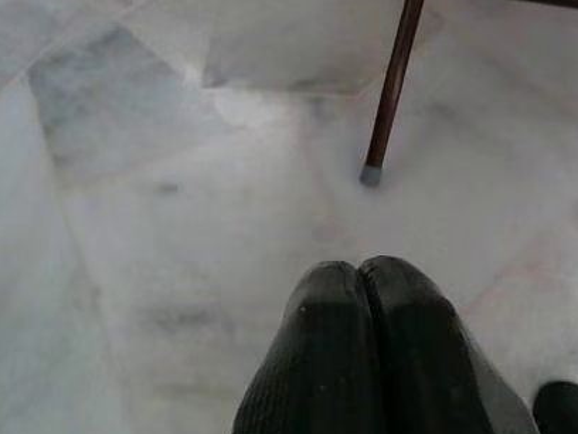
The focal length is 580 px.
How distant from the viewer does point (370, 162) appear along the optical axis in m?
0.691

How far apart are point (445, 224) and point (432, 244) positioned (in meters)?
0.030

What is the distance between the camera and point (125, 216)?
732 millimetres

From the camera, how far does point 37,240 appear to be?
28.91 inches

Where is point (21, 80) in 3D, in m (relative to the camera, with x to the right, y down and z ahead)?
(-0.363, -0.185, 0.809)

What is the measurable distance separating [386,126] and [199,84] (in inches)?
10.52

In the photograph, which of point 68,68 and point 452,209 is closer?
point 452,209

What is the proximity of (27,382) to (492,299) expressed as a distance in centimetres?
54.9

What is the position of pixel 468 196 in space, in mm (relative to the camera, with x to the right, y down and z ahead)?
(218, -25, 696)

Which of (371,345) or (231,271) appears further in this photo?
(231,271)

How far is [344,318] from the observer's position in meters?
0.070

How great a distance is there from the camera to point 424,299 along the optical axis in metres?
0.074

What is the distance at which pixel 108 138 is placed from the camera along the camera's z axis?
768mm

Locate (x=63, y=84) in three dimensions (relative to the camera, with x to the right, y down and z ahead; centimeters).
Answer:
(-30.4, -17.8, 80.0)

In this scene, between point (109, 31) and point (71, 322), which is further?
point (109, 31)

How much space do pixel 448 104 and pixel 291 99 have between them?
0.204 metres

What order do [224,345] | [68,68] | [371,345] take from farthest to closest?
[68,68] > [224,345] > [371,345]

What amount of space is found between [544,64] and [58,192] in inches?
25.73

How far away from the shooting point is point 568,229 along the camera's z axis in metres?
0.672

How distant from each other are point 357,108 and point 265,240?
0.692 feet

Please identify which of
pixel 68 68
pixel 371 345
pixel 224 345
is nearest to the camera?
pixel 371 345

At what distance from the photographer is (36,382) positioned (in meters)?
0.680

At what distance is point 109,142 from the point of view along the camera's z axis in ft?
2.511
